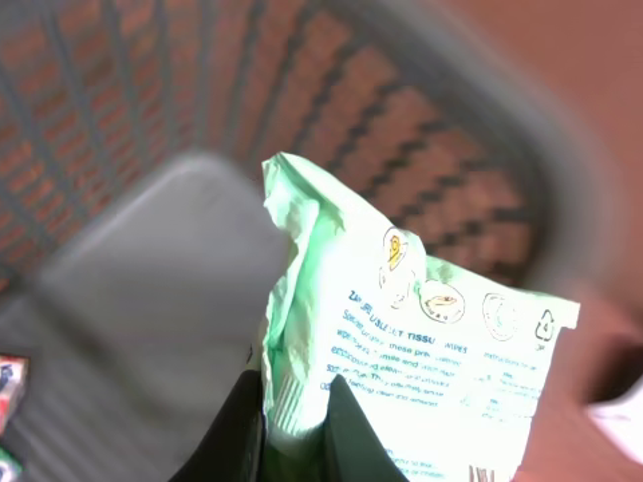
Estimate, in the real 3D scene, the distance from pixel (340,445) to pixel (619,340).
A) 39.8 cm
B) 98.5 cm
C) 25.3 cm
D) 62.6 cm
D
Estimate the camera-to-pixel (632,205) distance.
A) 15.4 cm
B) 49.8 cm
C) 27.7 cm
B
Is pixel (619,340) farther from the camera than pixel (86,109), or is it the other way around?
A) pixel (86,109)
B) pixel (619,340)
B
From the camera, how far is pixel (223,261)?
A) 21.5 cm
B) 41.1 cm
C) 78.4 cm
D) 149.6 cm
B
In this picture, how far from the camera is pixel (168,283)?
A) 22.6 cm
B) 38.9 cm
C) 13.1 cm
B
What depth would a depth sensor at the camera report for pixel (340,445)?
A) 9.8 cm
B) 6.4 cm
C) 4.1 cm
B
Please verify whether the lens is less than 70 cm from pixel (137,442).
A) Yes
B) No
A
